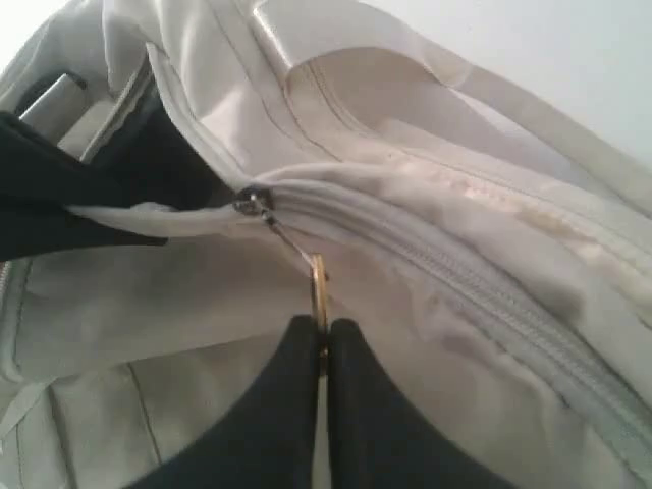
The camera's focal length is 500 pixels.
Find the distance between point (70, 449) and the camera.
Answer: Around 0.308 m.
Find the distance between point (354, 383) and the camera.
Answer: Around 0.086 m.
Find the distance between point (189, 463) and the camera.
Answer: Around 0.063 m.
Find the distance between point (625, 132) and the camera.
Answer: Around 0.285 m.
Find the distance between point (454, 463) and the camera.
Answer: Around 0.065 m.
